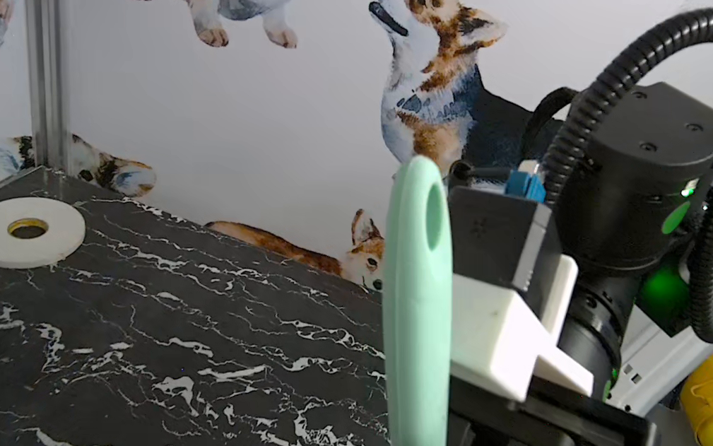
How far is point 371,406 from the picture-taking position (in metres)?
0.583

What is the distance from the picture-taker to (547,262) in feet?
0.407

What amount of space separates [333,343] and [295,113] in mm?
309

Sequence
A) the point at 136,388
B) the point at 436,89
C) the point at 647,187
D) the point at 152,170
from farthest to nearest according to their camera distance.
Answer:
the point at 152,170, the point at 436,89, the point at 136,388, the point at 647,187

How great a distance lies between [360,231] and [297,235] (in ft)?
0.348

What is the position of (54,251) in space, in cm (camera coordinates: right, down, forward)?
(-36.9, 3.3, 62.9)

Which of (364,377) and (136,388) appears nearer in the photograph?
(136,388)

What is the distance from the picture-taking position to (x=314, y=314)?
0.676 metres

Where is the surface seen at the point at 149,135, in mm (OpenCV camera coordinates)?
(-312, -126, 762)

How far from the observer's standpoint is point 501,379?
0.106 metres

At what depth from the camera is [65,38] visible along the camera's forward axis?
0.716m

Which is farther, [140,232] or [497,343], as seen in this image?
[140,232]

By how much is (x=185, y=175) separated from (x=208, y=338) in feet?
0.943

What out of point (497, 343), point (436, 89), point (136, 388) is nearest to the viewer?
point (497, 343)

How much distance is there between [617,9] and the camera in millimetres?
527

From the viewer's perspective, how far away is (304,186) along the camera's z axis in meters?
0.746

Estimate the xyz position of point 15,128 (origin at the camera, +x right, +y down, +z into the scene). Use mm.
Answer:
(-486, -128, 737)

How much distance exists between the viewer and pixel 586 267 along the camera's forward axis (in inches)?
7.50

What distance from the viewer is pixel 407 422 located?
0.083 meters

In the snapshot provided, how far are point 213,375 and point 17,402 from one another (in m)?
0.174

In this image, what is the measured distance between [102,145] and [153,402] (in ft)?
1.441

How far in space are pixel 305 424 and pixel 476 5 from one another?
1.660ft

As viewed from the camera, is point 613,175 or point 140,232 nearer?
point 613,175
